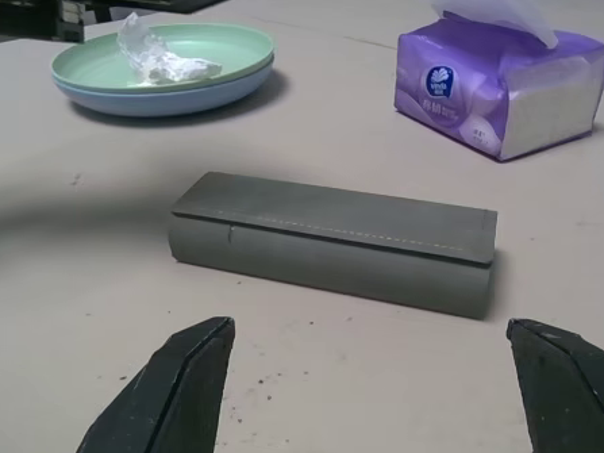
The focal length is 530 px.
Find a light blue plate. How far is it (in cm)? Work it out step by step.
Location: (161, 104)
Opposite edges: (70, 99), (259, 85)
Size in the image = sqrt((259 - 70)^2 + (99 - 85)^2) = 190 px
Real size: about 14.8 cm
Distance = focal length * real size / size in the image = 530 * 14.8 / 190 = 41.3 cm
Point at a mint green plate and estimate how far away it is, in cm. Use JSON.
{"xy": [95, 65], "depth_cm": 47.8}
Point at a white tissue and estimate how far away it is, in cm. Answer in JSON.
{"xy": [157, 65], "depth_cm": 39.8}
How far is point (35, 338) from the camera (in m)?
0.215
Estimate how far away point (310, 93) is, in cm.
45.4
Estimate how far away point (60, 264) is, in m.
0.258
